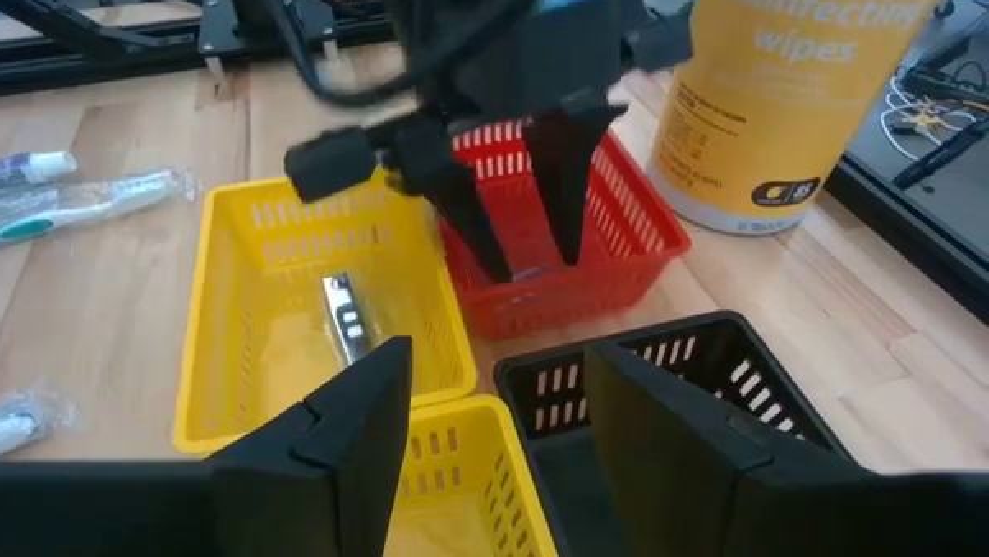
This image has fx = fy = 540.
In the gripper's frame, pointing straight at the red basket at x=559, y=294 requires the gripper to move down.
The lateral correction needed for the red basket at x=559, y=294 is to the right.
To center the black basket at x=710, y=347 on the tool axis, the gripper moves 9.9 cm right and 6.0 cm down.
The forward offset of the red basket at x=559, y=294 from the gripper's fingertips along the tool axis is 14.5 cm.
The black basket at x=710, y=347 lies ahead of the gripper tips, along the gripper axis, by 11.1 cm.
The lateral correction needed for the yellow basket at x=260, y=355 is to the left.
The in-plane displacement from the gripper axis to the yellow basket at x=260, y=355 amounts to 11.4 cm left and 8.4 cm down.
